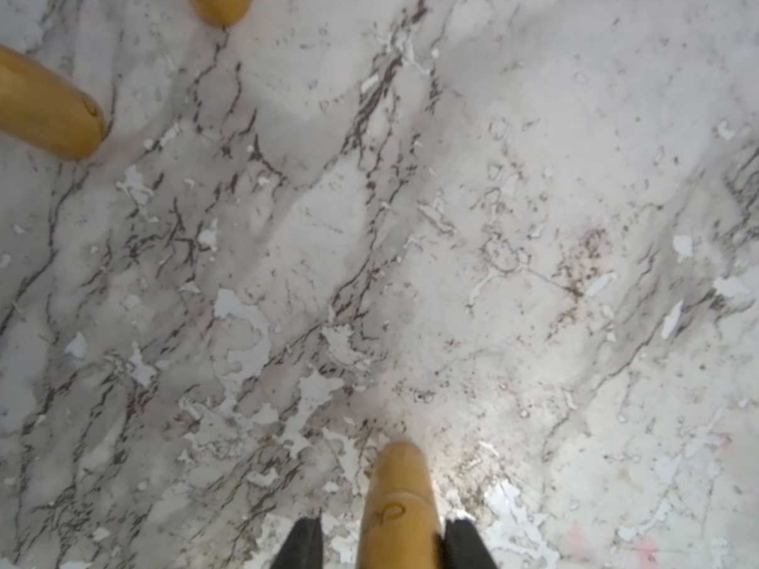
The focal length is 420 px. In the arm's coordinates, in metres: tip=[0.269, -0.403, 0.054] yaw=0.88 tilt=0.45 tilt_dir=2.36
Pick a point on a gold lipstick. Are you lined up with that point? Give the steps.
Gold lipstick: at (398, 539)
Spot straight below the gripper: (378, 536)
Error right in the image ≈ 0.003 m
Error up in the image ≈ 0.005 m
Image right, in the arm's axes = (cos(yaw), sin(yaw)) = (cos(0.88), sin(0.88)) = (0.637, 0.771)
Image up, in the arm's axes = (-sin(yaw), cos(yaw)) = (-0.771, 0.637)
Move = error right · image right + error up · image up = 0.003 · (0.637, 0.771) + 0.005 · (-0.771, 0.637) = (-0.002, 0.005) m
Target = tip + move = (0.269, -0.403) + (-0.002, 0.005) = (0.267, -0.398) m
Distance to move = √((-0.002)² + 0.005²) = 0.005 m
Lined up (within 0.02 m)? 0.005 < 0.02, so yes
